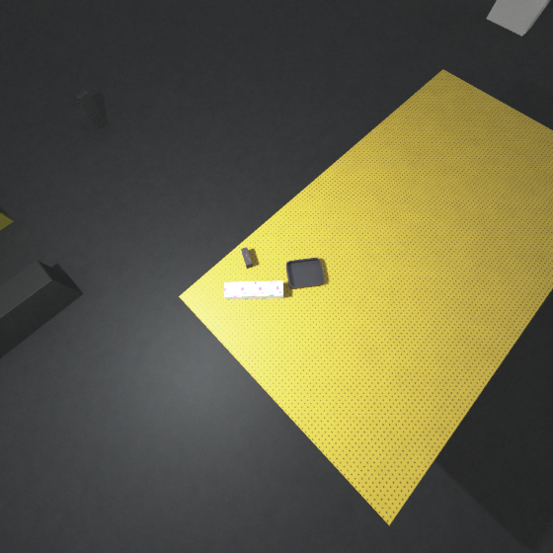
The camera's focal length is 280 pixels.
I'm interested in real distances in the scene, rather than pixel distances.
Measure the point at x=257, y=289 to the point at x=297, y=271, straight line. 14.2 cm
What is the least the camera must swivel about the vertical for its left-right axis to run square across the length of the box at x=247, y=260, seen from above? 18°
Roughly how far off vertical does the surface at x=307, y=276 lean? 90°
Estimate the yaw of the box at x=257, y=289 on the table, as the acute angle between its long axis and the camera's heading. 89°
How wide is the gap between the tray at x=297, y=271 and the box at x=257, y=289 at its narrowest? 1.7 cm
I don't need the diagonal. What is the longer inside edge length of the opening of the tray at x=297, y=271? 9.9 cm
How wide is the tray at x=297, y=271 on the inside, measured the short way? 7.9 cm
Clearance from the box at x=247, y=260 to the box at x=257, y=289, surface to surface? 5.3 cm
